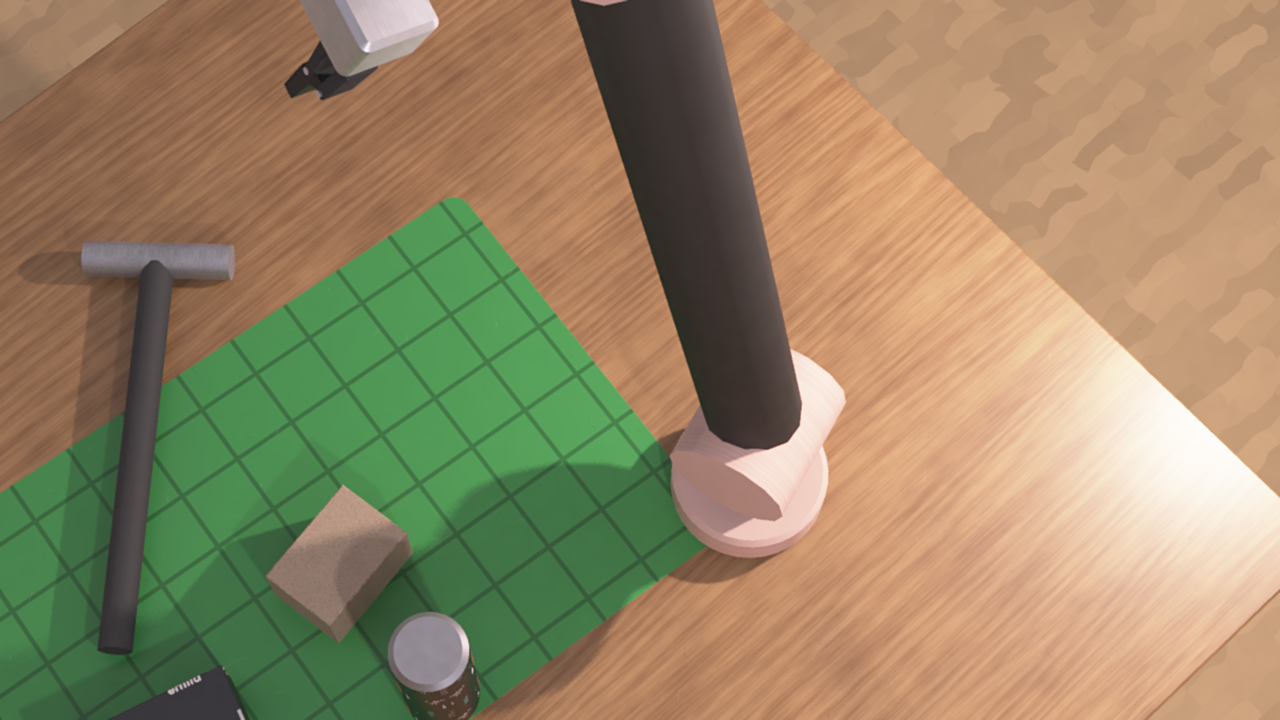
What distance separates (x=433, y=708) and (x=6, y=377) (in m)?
0.433

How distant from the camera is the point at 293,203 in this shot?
5.442ft

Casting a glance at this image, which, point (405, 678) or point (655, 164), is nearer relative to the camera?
point (655, 164)

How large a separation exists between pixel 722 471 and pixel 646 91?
0.440 m

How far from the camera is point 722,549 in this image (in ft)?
5.085

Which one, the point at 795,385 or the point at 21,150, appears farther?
the point at 21,150

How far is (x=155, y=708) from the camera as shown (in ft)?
4.822

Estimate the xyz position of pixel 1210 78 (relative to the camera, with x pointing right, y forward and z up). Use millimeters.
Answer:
(700, 2640, 345)

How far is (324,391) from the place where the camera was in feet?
5.259

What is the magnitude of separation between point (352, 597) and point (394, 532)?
5.4 cm

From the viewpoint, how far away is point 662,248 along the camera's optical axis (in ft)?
3.902

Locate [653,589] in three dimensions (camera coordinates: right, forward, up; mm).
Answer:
(10, 1552, -166)

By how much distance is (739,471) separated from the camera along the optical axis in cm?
141.0

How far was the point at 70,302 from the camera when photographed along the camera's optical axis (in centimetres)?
162.7

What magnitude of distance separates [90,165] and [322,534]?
376 millimetres

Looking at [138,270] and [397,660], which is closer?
[397,660]

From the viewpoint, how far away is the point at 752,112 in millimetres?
1692
